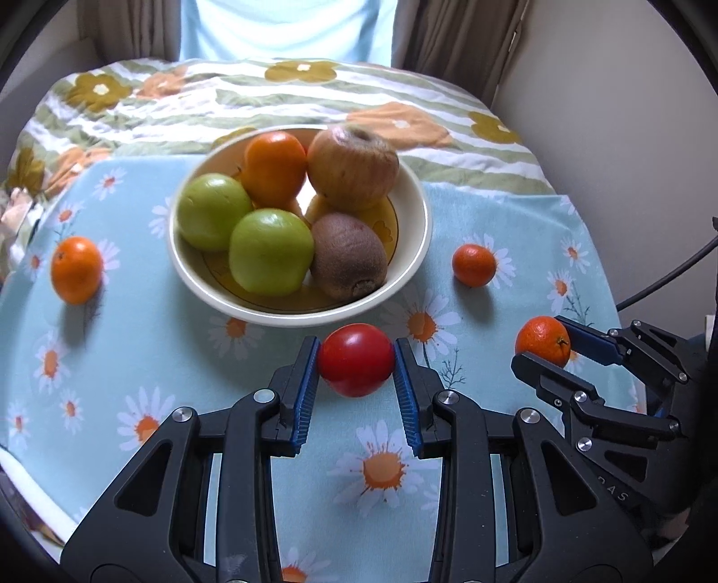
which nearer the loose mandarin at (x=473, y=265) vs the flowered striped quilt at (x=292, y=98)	the loose mandarin
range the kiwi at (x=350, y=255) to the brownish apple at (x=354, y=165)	6.4cm
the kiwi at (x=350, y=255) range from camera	16.0cm
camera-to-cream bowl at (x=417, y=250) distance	18.0cm
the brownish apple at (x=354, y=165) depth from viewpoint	17.5cm
